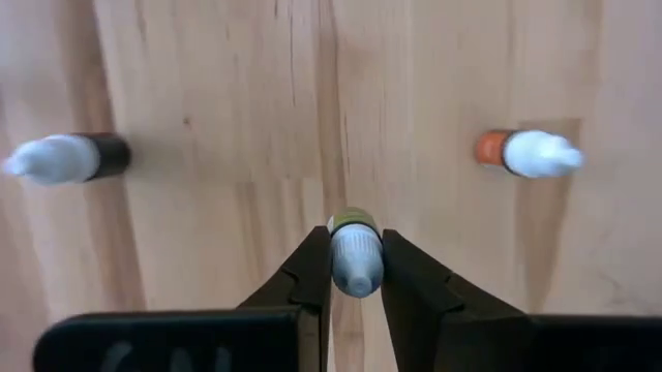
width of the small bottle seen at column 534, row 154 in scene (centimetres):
1.8
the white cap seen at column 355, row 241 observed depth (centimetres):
9.4
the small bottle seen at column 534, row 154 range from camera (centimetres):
11.9
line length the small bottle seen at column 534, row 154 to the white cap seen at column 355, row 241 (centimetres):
7.6
